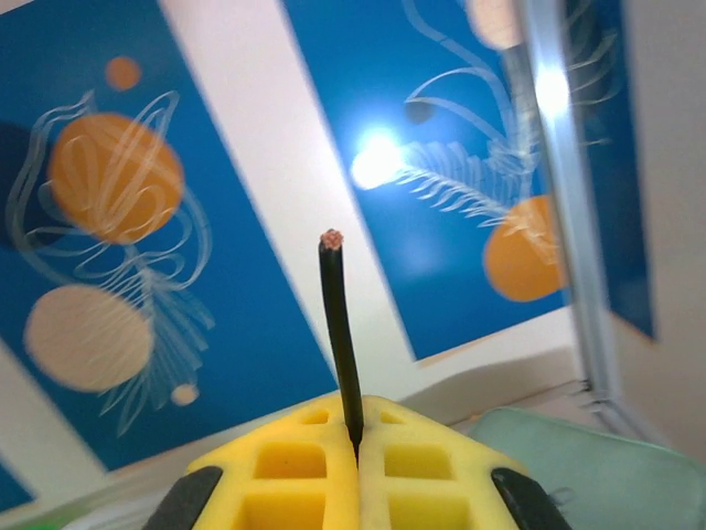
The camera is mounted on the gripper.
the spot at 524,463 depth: 0.51 m
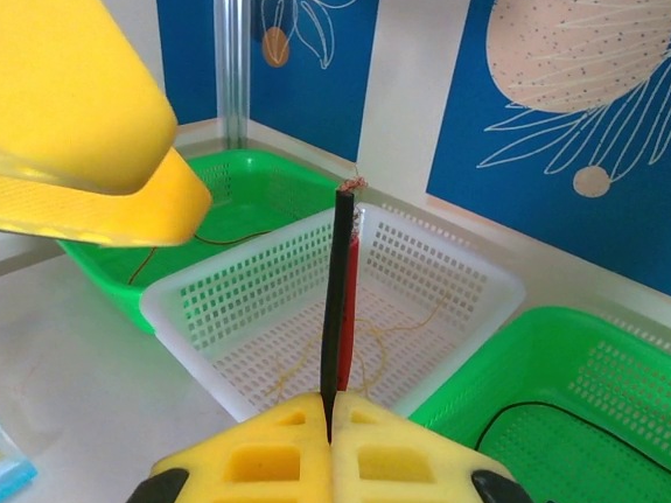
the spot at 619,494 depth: 0.42 m
